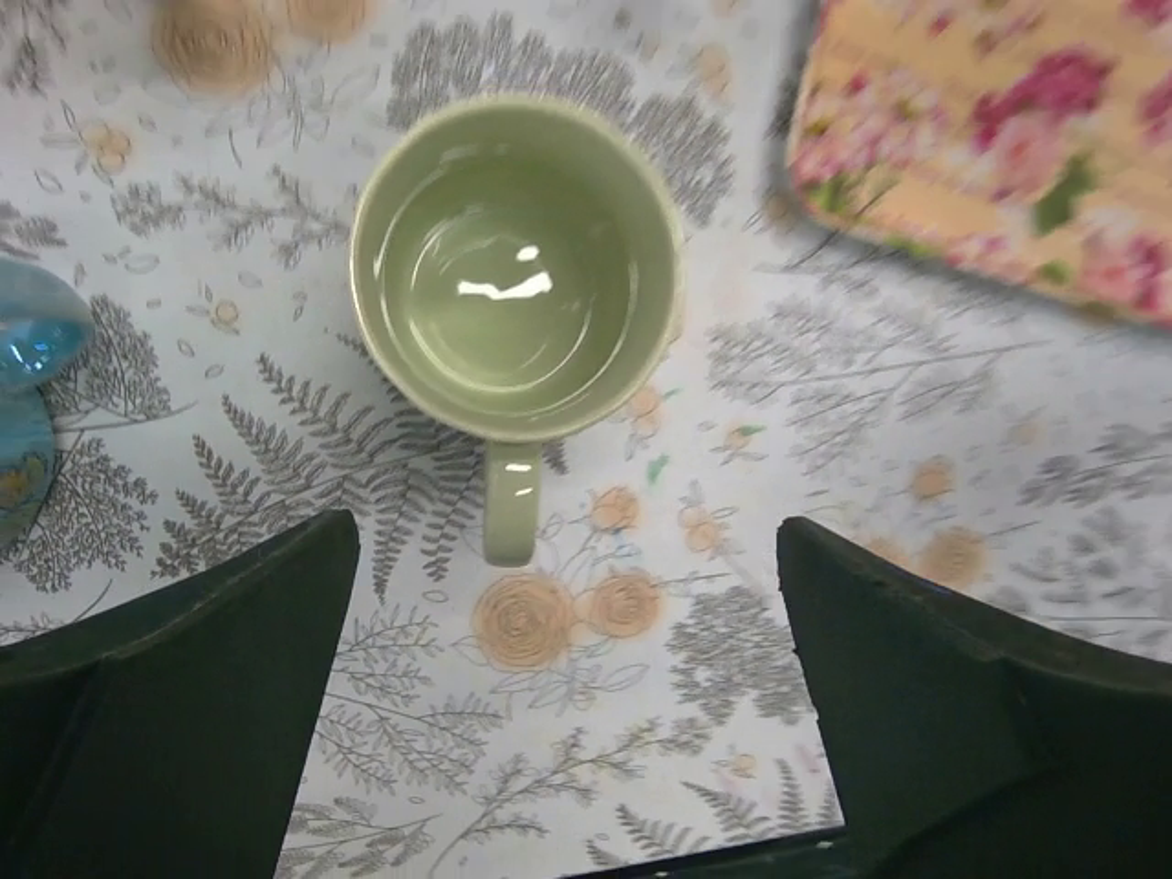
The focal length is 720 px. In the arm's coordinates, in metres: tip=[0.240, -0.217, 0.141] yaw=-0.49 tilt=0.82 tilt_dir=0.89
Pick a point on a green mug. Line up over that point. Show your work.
Green mug: pixel (515, 242)
Where the gripper would land: (532, 498)
Gap right in the picture ≈ -0.001 m
Gap up in the picture ≈ 0.073 m
Picture right, in the arm's axes = (cos(yaw), sin(yaw)) = (cos(-0.49), sin(-0.49)) = (0.882, -0.471)
Picture up, in the arm's axes = (-sin(yaw), cos(yaw)) = (0.471, 0.882)
Move = gap right · picture right + gap up · picture up = -0.001 · (0.882, -0.471) + 0.073 · (0.471, 0.882) = (0.034, 0.065) m
Target = tip + move = (0.240, -0.217) + (0.034, 0.065) = (0.274, -0.152) m
Distance to move = √(0.034² + 0.065²) = 0.073 m
Lined up before the move (within 0.02 m)? 0.073 ≥ 0.02, so no
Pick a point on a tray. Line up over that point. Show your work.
Tray: pixel (978, 136)
Where the gripper would land: (532, 498)
Gap right in the picture ≈ 0.192 m
Gap up in the picture ≈ 0.132 m
Picture right, in the arm's axes = (cos(yaw), sin(yaw)) = (cos(-0.49), sin(-0.49)) = (0.882, -0.471)
Picture up, in the arm's axes = (-sin(yaw), cos(yaw)) = (0.471, 0.882)
Move = gap right · picture right + gap up · picture up = 0.192 · (0.882, -0.471) + 0.132 · (0.471, 0.882) = (0.232, 0.026) m
Target = tip + move = (0.240, -0.217) + (0.232, 0.026) = (0.472, -0.191) m
Distance to move = √(0.232² + 0.026²) = 0.233 m
Lined up before the move (within 0.02 m)? 0.233 ≥ 0.02, so no
